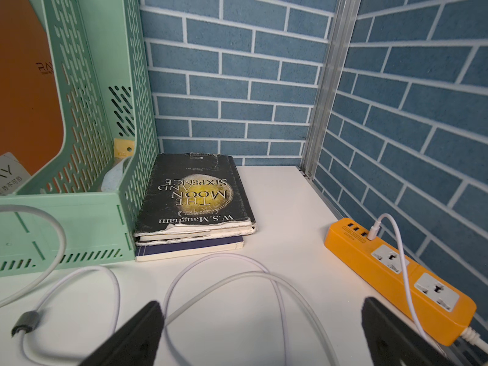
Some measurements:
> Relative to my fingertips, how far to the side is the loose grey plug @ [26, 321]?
202 millimetres to the left
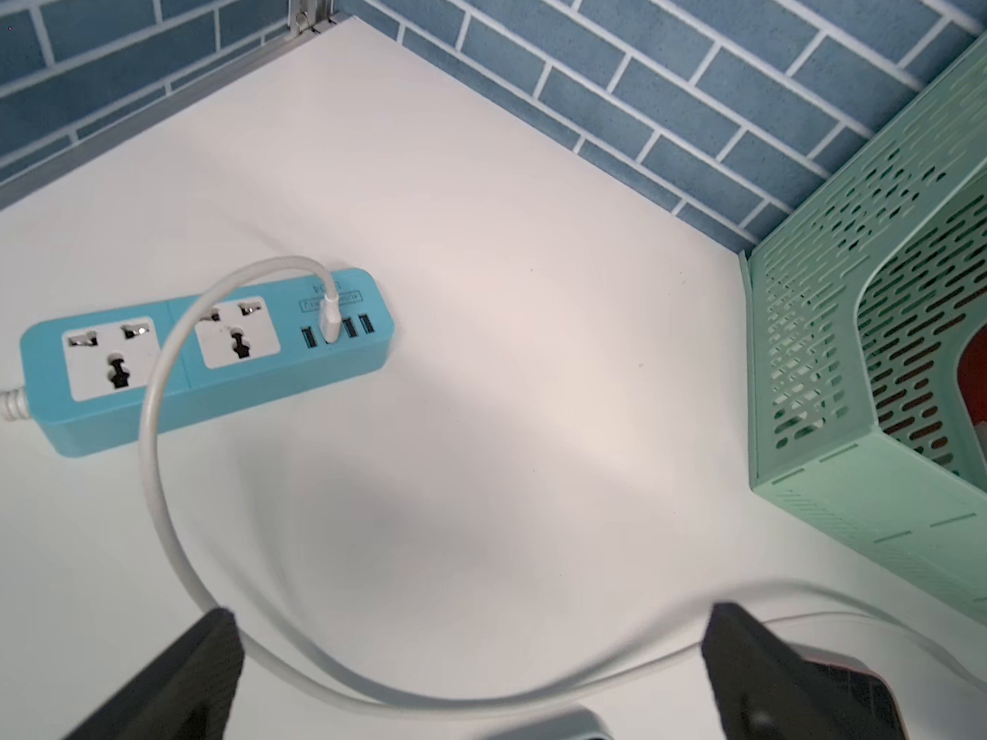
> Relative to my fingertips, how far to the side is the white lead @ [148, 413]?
113 millimetres to the left
